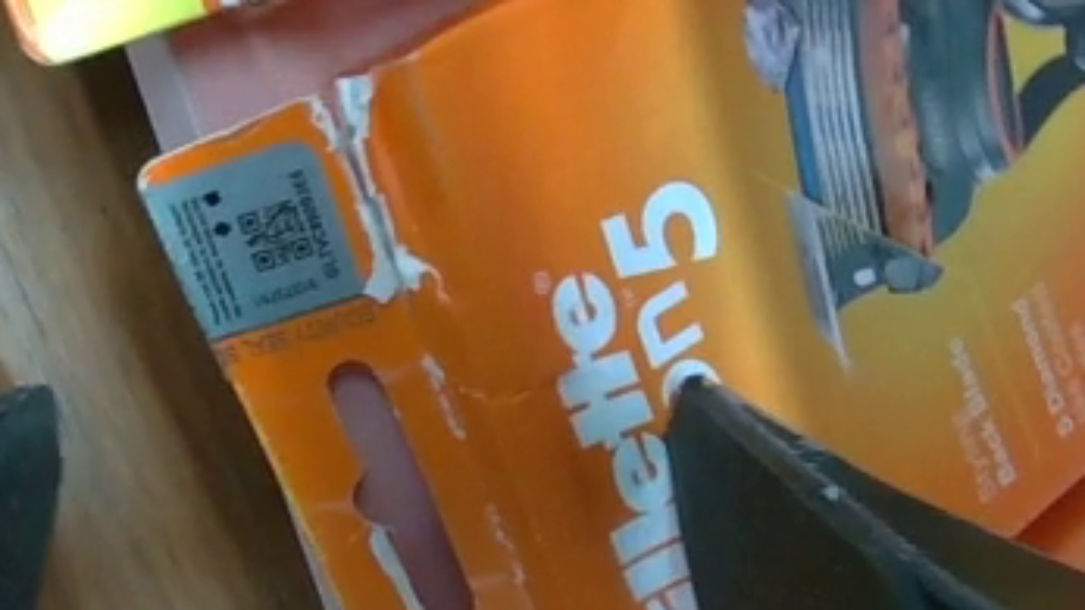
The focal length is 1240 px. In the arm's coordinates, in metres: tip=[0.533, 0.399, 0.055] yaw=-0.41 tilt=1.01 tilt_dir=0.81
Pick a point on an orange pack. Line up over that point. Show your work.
Orange pack: at (933, 136)
Going straight down, the gripper lands at: (360, 411)
Offset right in the image ≈ 0.073 m
Offset up in the image ≈ 0.036 m
Image right, in the arm's axes = (cos(yaw), sin(yaw)) = (cos(-0.41), sin(-0.41)) = (0.917, -0.399)
Image up, in the arm's axes = (-sin(yaw), cos(yaw)) = (0.399, 0.917)
Move = offset right × image right + offset up × image up = 0.073 × (0.917, -0.399) + 0.036 × (0.399, 0.917) = (0.081, 0.004) m
New position = tip + move = (0.533, 0.399) + (0.081, 0.004) = (0.614, 0.403) m
Length of the move = √(0.081² + 0.004²) = 0.081 m
Lined up already (within 0.02 m)? 0.081 ≥ 0.02, so no
